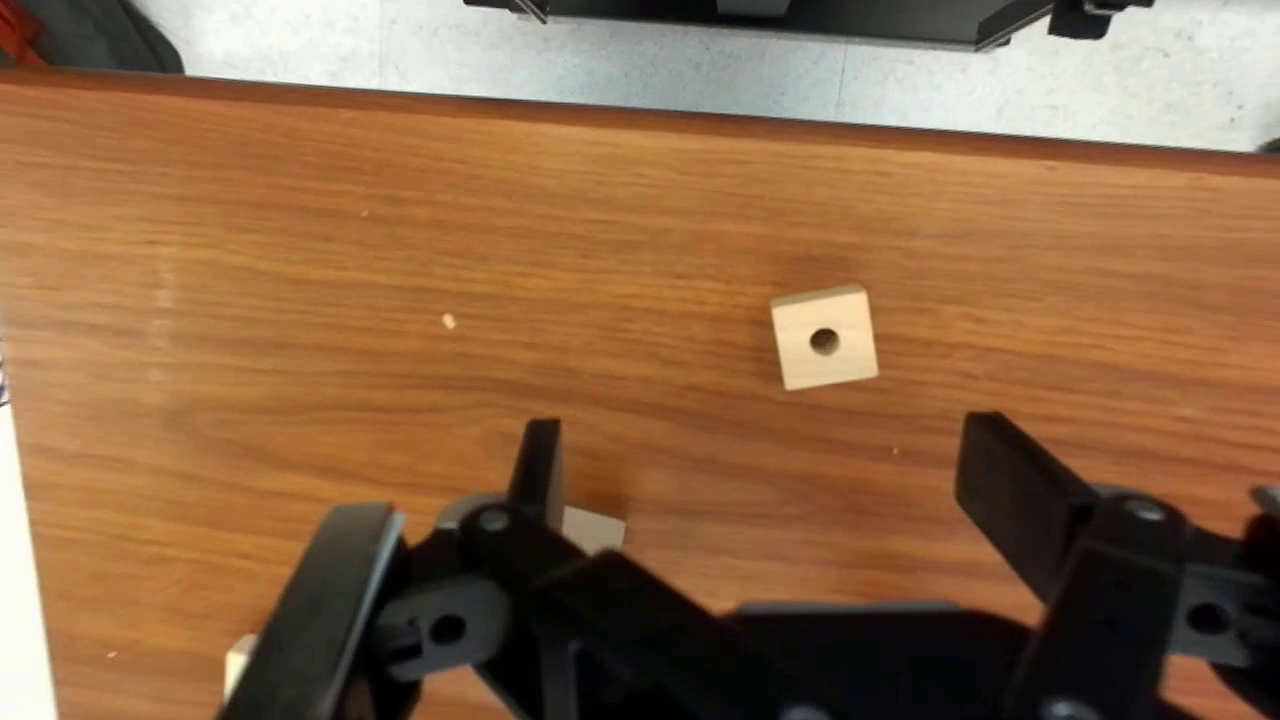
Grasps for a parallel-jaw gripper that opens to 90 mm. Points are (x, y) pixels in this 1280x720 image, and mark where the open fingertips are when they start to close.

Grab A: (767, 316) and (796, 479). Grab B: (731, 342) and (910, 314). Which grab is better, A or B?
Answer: B

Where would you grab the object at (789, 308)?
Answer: [[743, 344], [898, 313]]

